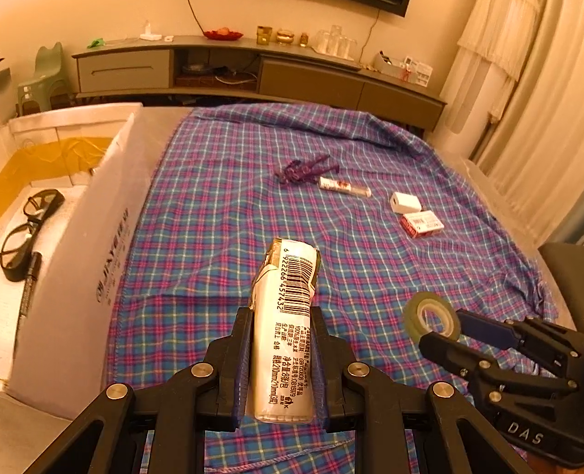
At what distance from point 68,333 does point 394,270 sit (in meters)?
0.33

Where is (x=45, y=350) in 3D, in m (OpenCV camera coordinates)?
(-0.134, 0.062, 0.101)

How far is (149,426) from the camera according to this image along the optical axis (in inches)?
2.35

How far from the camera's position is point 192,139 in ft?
1.45

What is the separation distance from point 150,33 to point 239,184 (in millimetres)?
1647

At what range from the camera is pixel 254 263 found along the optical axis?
0.965 feet

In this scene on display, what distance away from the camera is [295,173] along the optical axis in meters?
0.40

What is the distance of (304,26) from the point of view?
1409mm

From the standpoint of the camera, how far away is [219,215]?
332 millimetres

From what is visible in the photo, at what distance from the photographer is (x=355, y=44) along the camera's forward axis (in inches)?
56.85

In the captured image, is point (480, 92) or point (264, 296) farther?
point (480, 92)

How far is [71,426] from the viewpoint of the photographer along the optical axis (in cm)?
4.4

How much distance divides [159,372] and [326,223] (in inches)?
10.23

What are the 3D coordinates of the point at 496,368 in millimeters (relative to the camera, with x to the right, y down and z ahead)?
(110, 69, 110)

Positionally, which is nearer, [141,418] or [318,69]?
[141,418]

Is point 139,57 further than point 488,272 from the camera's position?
Yes

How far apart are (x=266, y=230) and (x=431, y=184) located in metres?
0.37

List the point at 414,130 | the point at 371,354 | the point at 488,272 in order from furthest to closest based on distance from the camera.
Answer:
the point at 414,130 → the point at 488,272 → the point at 371,354

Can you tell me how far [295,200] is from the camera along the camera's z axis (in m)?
0.38

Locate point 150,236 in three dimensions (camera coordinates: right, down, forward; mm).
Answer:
(-159, -1, 290)

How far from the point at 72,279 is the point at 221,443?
15.9 cm

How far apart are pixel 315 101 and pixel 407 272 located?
139.4cm

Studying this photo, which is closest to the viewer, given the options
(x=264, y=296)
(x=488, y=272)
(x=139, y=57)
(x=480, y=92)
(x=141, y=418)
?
(x=141, y=418)
